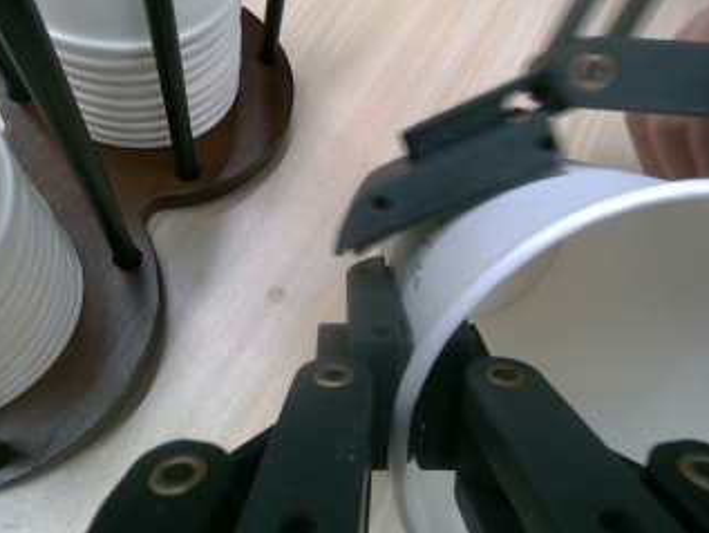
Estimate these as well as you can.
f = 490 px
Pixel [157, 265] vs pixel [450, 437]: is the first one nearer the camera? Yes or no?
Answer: No.
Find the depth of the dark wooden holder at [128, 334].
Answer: ~14.6 centimeters.
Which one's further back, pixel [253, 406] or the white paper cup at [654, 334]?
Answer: Pixel [253, 406].
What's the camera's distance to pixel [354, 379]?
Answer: ~6.9 centimeters.
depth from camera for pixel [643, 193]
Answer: ~6.6 centimeters.
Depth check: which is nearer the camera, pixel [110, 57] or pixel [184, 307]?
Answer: Pixel [110, 57].
